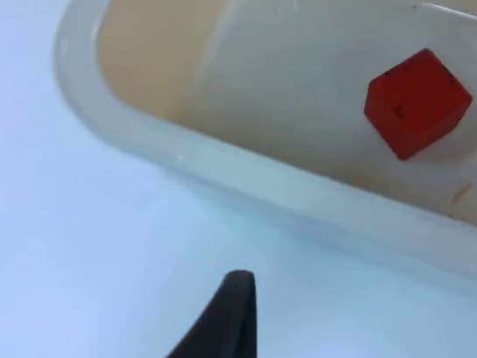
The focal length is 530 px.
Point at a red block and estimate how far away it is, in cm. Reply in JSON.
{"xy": [417, 101], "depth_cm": 35.2}
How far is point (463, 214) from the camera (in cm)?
37.1
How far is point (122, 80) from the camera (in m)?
0.334
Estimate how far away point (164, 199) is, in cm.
39.7
